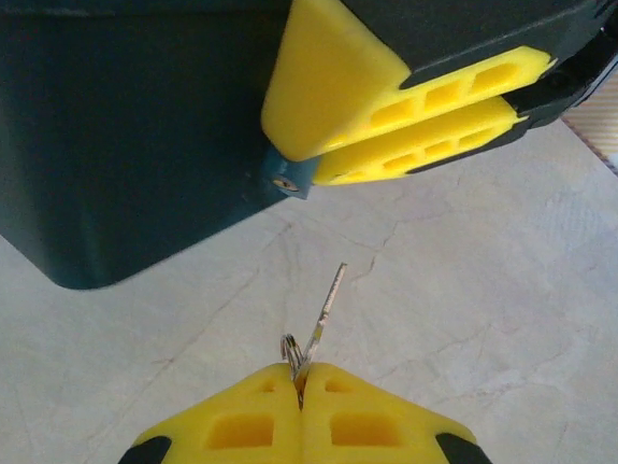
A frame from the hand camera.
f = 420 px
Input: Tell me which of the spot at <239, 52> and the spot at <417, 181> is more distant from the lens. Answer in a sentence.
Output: It's the spot at <417, 181>.
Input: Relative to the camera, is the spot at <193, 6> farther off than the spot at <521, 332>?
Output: Nope
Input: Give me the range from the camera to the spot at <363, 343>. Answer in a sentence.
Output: The camera is 21.4 cm from the spot at <363, 343>.
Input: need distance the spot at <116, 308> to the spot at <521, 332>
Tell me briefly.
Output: Roughly 24.6 cm.
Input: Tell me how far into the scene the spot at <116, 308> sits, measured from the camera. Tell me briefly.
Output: About 16.6 cm.
